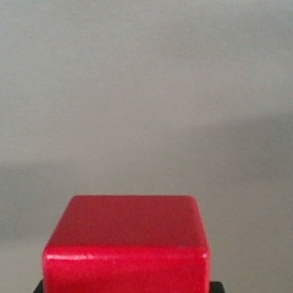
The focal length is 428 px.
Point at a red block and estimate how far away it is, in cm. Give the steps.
Location: (126, 287)
Edge pixels: (43, 290), (209, 290)
Span in the image = 209 - 43 = 166 px
Physical span ≈ 5.2 cm
Distance = focal length · physical span / span in the image = 428 · 5.2 / 166 = 13.4 cm
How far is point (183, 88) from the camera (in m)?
0.315
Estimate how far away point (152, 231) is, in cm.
14.1
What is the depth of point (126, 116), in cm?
31.8
